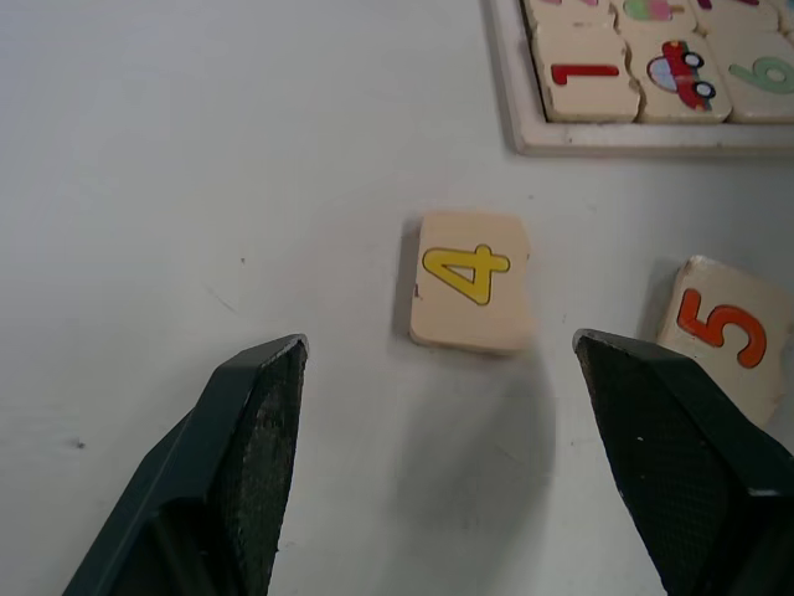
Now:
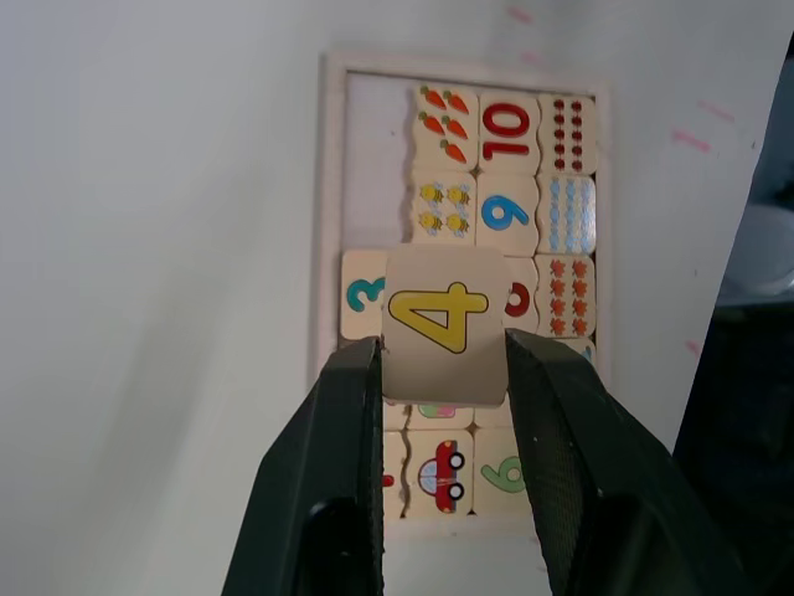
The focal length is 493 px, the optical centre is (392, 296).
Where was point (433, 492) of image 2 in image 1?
[674, 89]
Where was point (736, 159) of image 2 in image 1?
out of view
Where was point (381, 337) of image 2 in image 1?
on the gripper
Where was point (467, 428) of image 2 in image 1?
[694, 32]
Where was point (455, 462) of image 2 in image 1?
[692, 61]
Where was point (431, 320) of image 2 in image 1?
moved
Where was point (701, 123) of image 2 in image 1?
out of view
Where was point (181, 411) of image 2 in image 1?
[342, 23]
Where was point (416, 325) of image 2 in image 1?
moved
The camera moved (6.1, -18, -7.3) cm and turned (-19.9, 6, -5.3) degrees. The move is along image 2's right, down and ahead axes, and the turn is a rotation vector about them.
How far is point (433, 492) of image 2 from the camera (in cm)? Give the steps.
In image 1: (674, 89)
Lens distortion: small
Without the rotation = (674, 89) rotated by (19.9, -6, 5.3) degrees = (693, -102)
Disparity in y = -102 − 492 = -594 px
Pixels from centre = -102 − 296 = -398 px
Depth = (focal length × move down − pixels from centre × move ahead) ÷ disparity = (493 × (-18) − (-398) × (-7.3)) ÷ (-594) = (-8874 − 2905.4) ÷ (-594) = -11779.4 ÷ (-594) = 19.8 cm
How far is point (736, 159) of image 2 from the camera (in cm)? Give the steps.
In image 1: out of view, so can't triangulate
Estimated depth ≈ 23.3 cm
